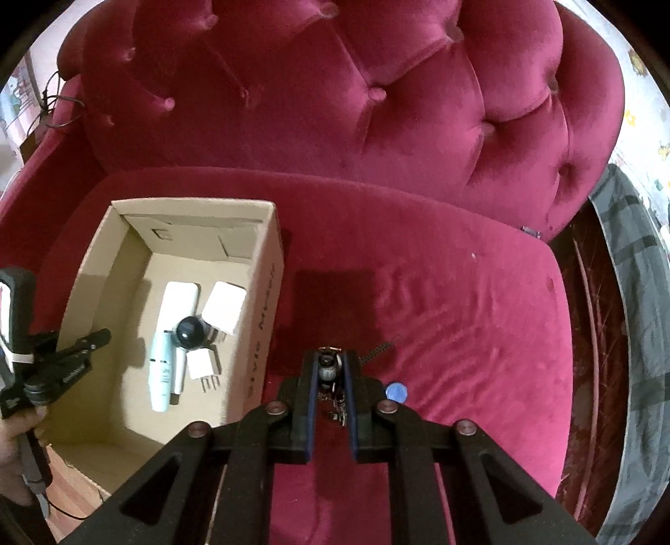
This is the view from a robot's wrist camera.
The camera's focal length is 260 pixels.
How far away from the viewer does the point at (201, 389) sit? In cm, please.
24.9 cm
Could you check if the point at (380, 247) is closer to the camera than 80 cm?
yes
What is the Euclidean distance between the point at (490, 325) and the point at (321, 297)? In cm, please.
22.8 cm
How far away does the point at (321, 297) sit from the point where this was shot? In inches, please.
11.9 in
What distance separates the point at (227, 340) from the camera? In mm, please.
275 mm
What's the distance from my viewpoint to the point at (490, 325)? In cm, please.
29.8 cm
